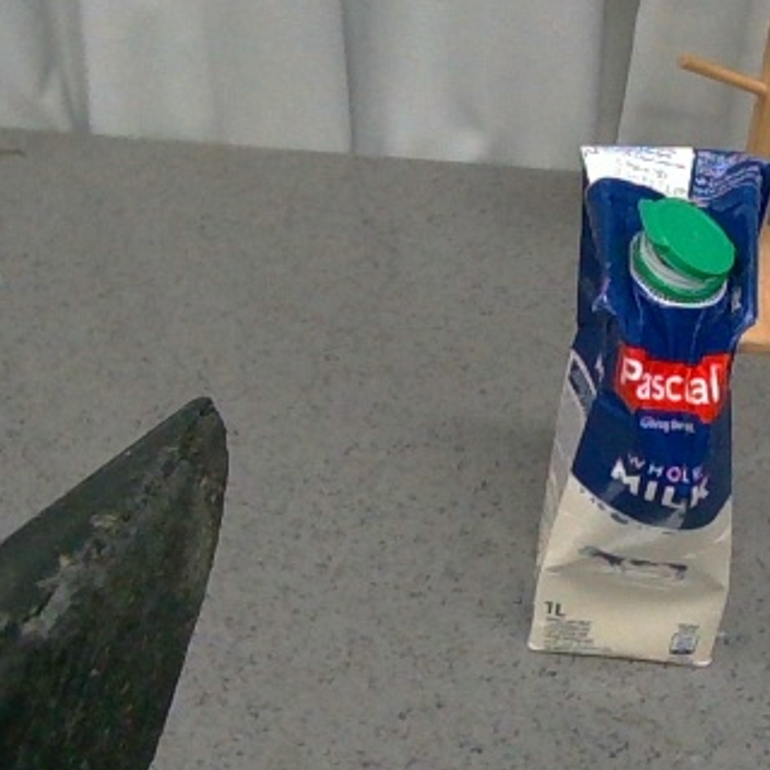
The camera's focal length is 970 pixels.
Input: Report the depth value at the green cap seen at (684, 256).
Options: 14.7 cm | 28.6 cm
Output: 28.6 cm
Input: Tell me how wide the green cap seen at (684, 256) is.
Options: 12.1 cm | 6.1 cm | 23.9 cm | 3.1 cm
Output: 3.1 cm
